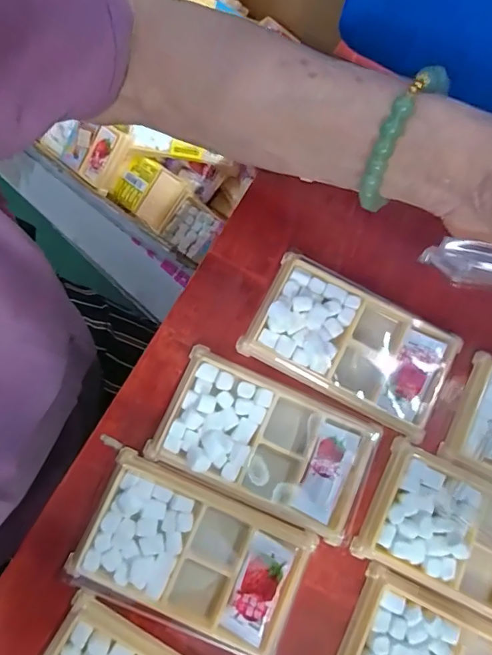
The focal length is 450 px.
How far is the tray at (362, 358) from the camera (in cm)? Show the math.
Endpoints: (263, 300), (439, 390)
True size ~ 13.4 cm
Apparent size = sqrt((439 - 263)**2 + (390 - 300)**2) = 198 px
Distance from the camera = focal length * true size / apparent size = 450 * 13.4 / 198 = 30.5 cm
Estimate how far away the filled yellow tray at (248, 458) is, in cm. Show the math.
Endpoints: (171, 399), (359, 487)
True size ~ 13.4 cm
Apparent size = sqrt((359 - 171)**2 + (487 - 399)**2) = 208 px
Distance from the camera = focal length * true size / apparent size = 450 * 13.4 / 208 = 29.0 cm
